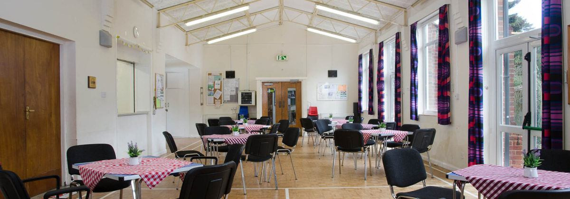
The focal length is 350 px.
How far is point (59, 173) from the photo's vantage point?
5039 millimetres

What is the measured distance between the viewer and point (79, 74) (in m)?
5.19

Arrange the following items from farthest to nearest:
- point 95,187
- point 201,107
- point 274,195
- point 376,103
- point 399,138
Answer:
1. point 201,107
2. point 376,103
3. point 399,138
4. point 274,195
5. point 95,187

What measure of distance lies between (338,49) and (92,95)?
9.69m

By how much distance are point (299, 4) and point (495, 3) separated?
19.9ft

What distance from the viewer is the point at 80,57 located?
17.2 feet

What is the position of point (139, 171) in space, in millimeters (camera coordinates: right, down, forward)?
(-1184, 585, 2805)

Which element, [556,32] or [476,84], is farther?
[476,84]

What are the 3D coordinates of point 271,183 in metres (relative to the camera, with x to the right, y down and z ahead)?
(-0.22, 1.34, 5.50)

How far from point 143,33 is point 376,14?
6.05 meters

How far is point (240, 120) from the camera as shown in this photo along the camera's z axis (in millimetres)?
10102

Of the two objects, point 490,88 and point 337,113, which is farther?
point 337,113

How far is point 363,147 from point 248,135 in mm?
1931

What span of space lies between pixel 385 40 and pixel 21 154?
8764 millimetres

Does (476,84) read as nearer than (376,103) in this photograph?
Yes

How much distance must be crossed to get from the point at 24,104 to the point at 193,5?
511cm

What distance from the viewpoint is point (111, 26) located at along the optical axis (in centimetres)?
611

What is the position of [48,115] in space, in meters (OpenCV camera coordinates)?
(-3.32, 0.23, 4.85)

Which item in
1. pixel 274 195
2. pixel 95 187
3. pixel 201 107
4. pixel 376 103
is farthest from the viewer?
pixel 201 107

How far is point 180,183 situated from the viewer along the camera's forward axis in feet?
18.0

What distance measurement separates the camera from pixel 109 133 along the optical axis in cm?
602

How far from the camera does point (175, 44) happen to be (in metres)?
9.96

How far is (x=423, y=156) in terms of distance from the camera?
25.2ft
